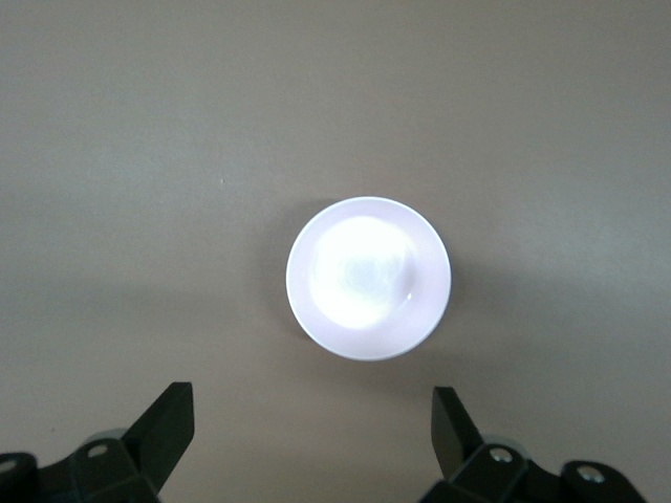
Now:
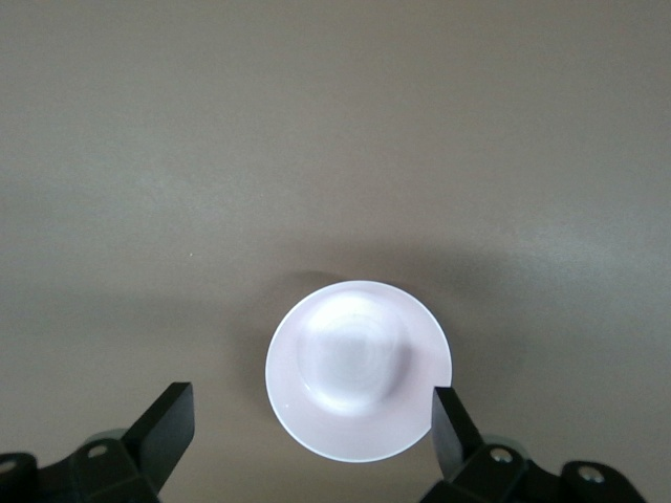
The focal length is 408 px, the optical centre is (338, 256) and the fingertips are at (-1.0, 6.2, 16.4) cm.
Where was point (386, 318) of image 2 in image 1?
[392, 236]
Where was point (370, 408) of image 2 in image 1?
[380, 322]
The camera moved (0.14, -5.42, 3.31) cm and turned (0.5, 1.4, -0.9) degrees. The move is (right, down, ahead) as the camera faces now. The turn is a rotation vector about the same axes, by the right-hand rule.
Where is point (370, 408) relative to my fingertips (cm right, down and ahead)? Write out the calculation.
Same point in image 1: (380, 322)
Lens distortion: small
With the camera's turn undone = (380, 322) rotated by (-0.5, -1.4, 0.9) degrees = (369, 326)
Shift in y = 326 - 408 = -82 px
Pixels from centre = 326 - 256 = 70 px
Depth = (focal length * move down - pixels from centre * move ahead) / shift = (408 * (-5.42) - 70 * 3.31) / (-82) = (-2211.36 - 231.7) / (-82) = -2443.06 / (-82) = 29.8 cm
Right of the camera = (x - centre x) * depth / focal length = (370 - 338) * 29.8 / 408 = 2.3 cm
Down from the camera = (y - centre y) * depth / focal length = (408 - 256) * 29.8 / 408 = 11.1 cm
From the fingertips = (right, down, depth) - fingertips = (2.3, 11.1, 29.8) - (-1.0, 6.2, 16.4) = (3.3, 4.9, 13.4) cm
Between the fingers? no
